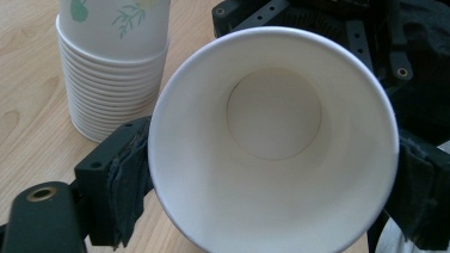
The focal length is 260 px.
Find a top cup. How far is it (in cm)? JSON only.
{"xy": [113, 17], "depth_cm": 14.1}
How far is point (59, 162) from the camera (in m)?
0.204
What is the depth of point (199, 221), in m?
0.085
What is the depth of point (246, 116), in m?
0.131
